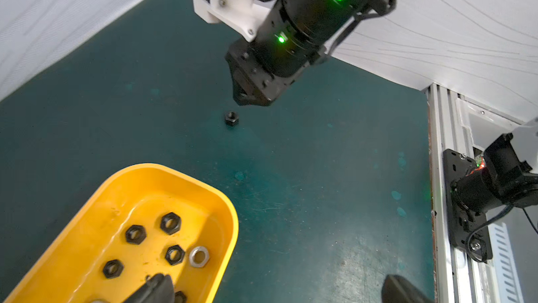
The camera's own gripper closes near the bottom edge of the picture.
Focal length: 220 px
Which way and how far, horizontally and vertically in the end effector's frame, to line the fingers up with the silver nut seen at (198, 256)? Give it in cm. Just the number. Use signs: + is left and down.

(10.3, 14.7)

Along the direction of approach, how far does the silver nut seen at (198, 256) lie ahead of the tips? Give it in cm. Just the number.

14.4

